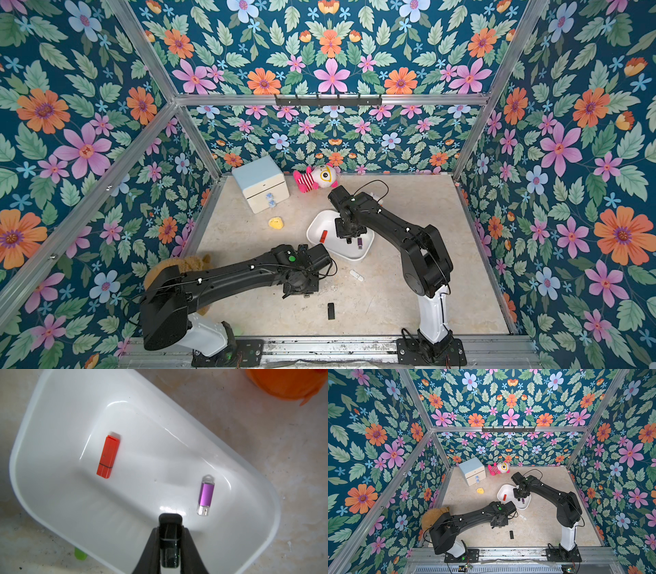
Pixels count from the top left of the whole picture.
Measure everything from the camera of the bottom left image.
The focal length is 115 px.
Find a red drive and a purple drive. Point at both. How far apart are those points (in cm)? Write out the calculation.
Red drive: pixel (108, 455), depth ≈ 15.6 cm
Purple drive: pixel (206, 495), depth ≈ 16.1 cm
Difference across the image ≈ 14.4 cm
Depth difference = 16.1 − 15.6 = 0.5 cm
Distance = √(difference across the image² + depth difference²) = √(14.4² + 0.5²) = 14.4 cm
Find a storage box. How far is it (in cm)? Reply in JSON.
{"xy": [142, 427], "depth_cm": 15.3}
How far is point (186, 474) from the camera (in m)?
0.163
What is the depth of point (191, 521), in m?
0.177
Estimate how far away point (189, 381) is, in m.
0.145
